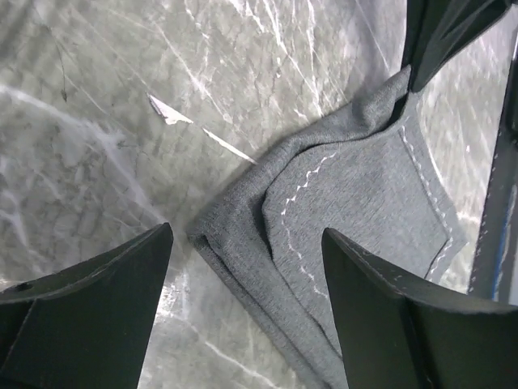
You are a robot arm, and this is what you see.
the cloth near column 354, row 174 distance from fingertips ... 158 millimetres
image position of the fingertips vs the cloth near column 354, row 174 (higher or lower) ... lower
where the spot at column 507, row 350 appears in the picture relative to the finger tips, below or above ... below
